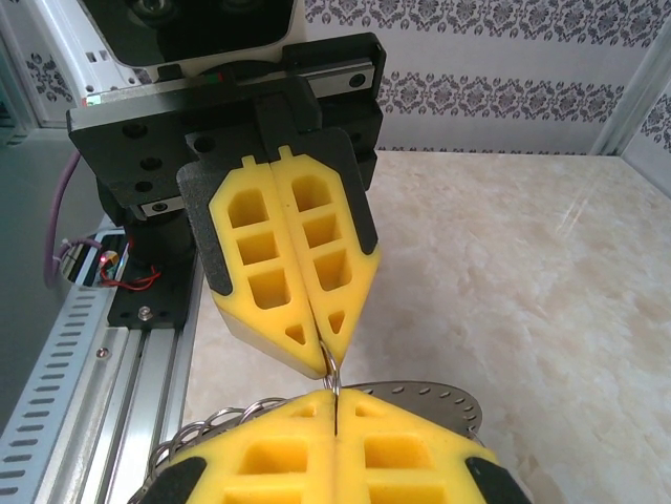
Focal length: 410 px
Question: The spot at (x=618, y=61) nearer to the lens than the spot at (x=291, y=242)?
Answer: No.

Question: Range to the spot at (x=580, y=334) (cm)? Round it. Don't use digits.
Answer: Forty-three centimetres.

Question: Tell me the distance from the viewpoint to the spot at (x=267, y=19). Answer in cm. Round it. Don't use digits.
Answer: Ten centimetres.

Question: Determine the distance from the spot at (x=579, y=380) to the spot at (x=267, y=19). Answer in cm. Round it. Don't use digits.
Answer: Forty-two centimetres.

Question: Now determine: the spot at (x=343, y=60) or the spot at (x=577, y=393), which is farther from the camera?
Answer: The spot at (x=577, y=393).

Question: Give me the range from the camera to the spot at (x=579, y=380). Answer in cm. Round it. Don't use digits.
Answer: Thirty-nine centimetres.

